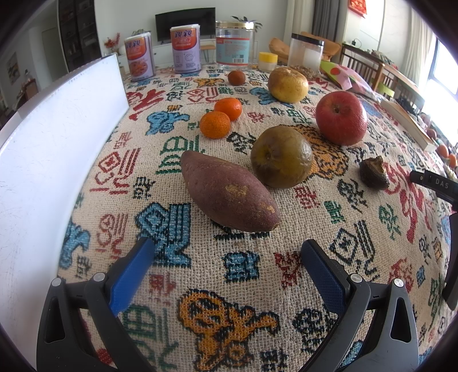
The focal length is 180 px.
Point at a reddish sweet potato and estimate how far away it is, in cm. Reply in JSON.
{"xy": [221, 187], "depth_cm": 9.8}
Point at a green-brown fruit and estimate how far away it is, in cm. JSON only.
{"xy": [282, 155], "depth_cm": 11.4}
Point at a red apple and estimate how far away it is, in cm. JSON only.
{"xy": [341, 116], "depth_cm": 14.9}
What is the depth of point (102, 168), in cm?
15.6
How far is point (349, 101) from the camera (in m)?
0.141
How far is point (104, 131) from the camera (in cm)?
17.6
